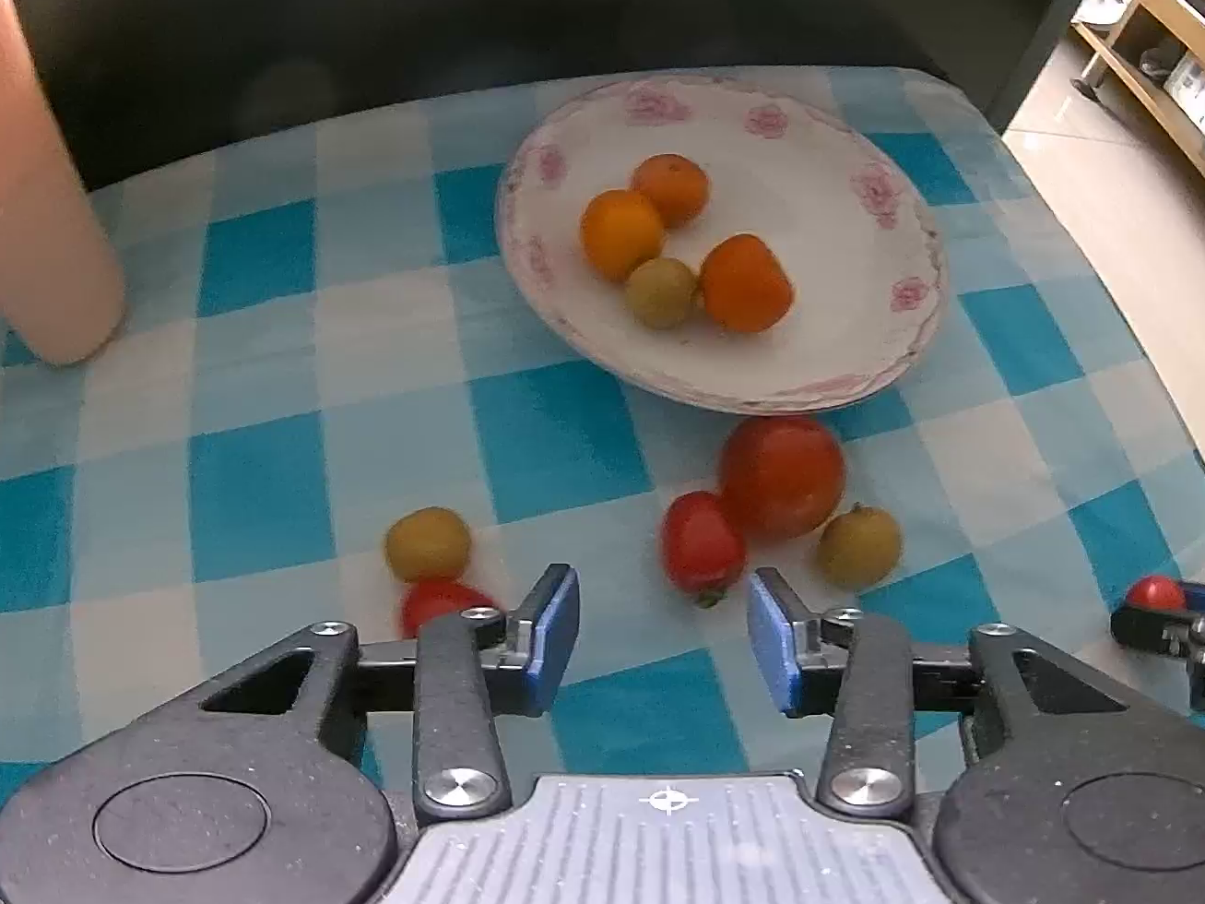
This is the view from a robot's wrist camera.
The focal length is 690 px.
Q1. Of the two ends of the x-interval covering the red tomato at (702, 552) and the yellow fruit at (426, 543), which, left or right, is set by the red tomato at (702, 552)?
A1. Right

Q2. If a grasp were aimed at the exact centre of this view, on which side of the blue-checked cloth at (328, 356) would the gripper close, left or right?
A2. Right

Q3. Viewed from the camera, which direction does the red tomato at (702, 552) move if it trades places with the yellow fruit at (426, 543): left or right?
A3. Left

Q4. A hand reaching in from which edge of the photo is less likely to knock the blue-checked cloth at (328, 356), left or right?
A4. Right

